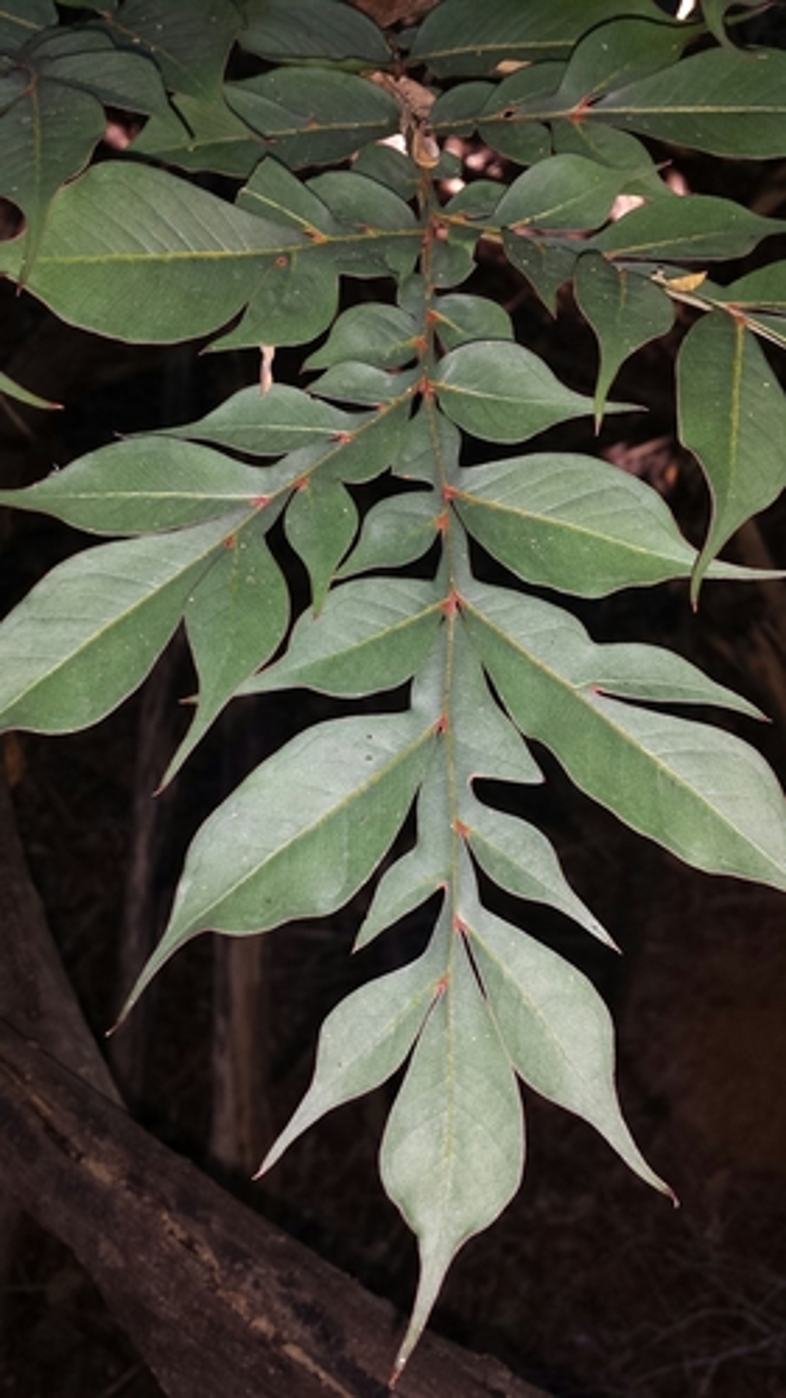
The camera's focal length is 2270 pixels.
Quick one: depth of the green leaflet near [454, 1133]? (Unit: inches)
19.5 in
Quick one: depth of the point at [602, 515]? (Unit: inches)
19.9 in
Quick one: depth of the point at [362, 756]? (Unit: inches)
20.0 in
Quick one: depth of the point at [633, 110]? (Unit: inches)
21.9 in
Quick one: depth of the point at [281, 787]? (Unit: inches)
19.6 in
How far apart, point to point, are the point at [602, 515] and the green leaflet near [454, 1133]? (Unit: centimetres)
14.0 cm
